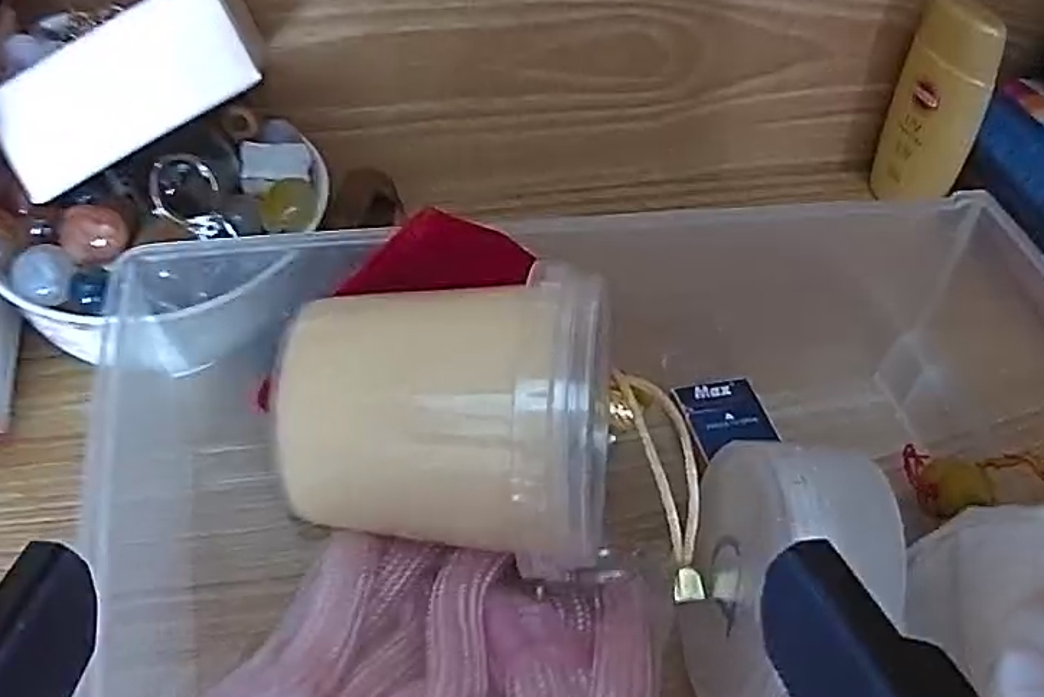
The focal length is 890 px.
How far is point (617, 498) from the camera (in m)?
0.248
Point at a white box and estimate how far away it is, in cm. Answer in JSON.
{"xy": [130, 84], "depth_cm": 21.3}
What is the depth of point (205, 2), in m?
0.207
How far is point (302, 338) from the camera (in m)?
0.187
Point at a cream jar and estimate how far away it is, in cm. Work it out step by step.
Pixel: (433, 416)
Edge pixels: (439, 292), (439, 543)
Span in pixels = 543 − 292 = 251 px
Real span ≈ 5.1 cm
Depth = focal length × real span / span in pixels = 890 × 5.1 / 251 = 18.1 cm
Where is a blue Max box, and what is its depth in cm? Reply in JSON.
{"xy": [728, 416], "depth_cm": 25.9}
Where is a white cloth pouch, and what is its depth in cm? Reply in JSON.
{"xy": [1038, 632], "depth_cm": 12.4}
